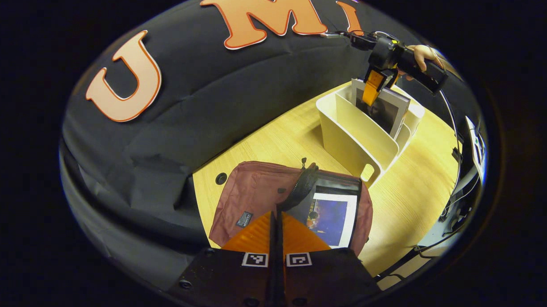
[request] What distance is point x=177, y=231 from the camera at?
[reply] I'd say 17.9 inches.
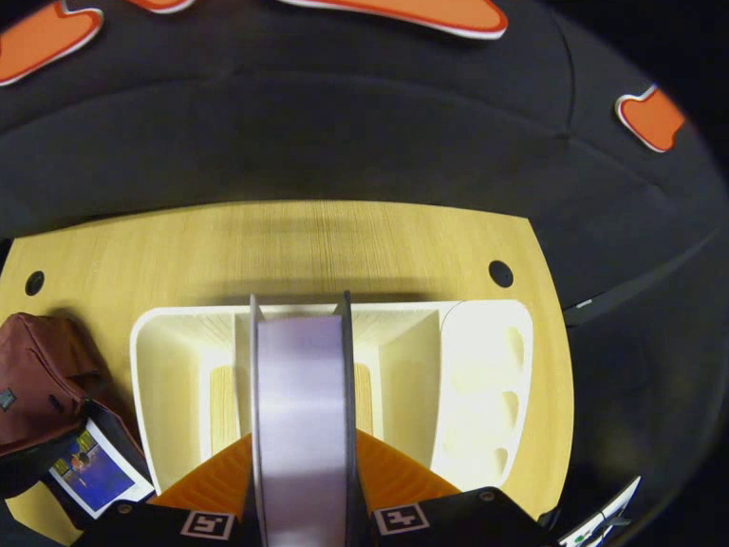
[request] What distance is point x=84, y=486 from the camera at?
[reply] I'd say 6.5 inches.
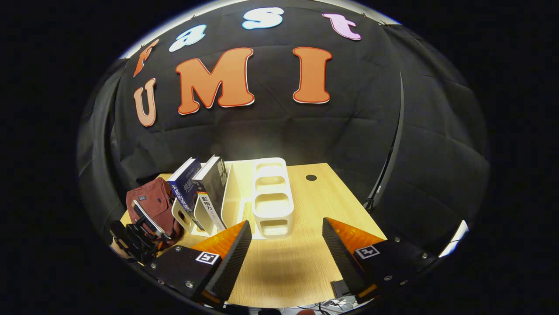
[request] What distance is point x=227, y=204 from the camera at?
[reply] I'd say 14.5 inches.
